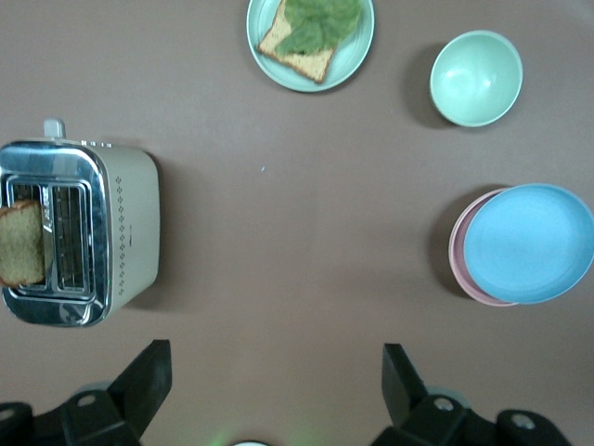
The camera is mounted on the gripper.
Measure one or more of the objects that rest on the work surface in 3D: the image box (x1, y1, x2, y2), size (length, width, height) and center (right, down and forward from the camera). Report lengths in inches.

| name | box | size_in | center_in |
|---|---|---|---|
| mint green bowl | [430, 30, 523, 127] | [5.2, 5.1, 1.8] | [10.8, -8.8, 22.1] |
| pink bowl | [448, 188, 517, 307] | [7.6, 4.0, 1.4] | [12.1, 1.8, 23.8] |

